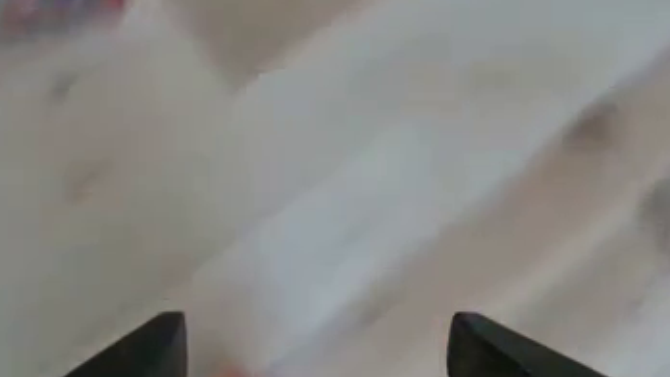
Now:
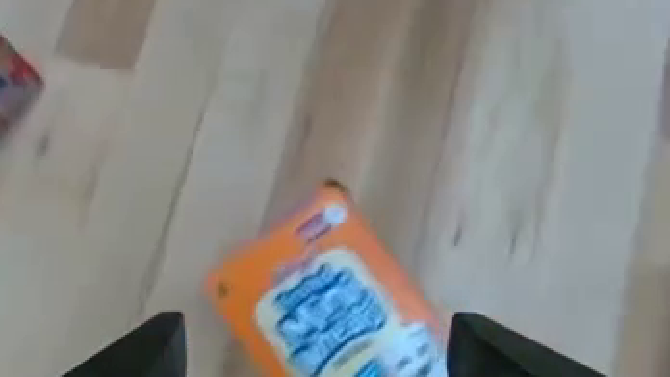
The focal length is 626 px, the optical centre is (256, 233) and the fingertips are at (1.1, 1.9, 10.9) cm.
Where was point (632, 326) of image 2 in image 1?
out of view
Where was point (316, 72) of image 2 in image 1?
[428, 261]
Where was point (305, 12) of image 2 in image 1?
[462, 190]
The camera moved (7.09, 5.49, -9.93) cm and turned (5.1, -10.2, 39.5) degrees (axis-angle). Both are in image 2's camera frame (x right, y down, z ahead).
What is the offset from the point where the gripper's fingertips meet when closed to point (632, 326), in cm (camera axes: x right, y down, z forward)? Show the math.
In image 1: out of view, so can't triangulate
Estimated depth ≈ 28.8 cm
Right of the camera ≈ 17.5 cm
Down from the camera ≈ 4.3 cm
Offset = (right, down, depth) - fingertips = (17.5, 4.3, 28.8) - (1.1, 1.9, 10.9) = (16.4, 2.4, 17.9) cm
Between the fingers? no
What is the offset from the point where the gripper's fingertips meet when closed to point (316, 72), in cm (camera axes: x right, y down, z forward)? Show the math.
In image 1: (428, 261)
Lens distortion: small
With the camera's turn undone = (428, 261) rotated by (-5.1, 10.2, -39.5) degrees = (542, 154)
Shift in x = 542 - 316 = 226 px
Pixels from centre = 542 - 256 = 286 px
Depth = (focal length × move right - pixels from centre × move ahead) / shift = (626 × 7.09 - 286 × (-9.93)) / 226 = (4438.34 - (-2839.98)) / 226 = 7278.32 / 226 = 32.2 cm
Right of the camera = (x - centre x) × depth / focal length = (316 - 256) × 32.2 / 626 = 3.1 cm
Down from the camera = (y - centre y) × depth / focal length = (72 - 233) × 32.2 / 626 = -8.3 cm
Offset = (right, down, depth) - fingertips = (3.1, -8.3, 32.2) - (1.1, 1.9, 10.9) = (2.0, -10.2, 21.3) cm
Between the fingers? no
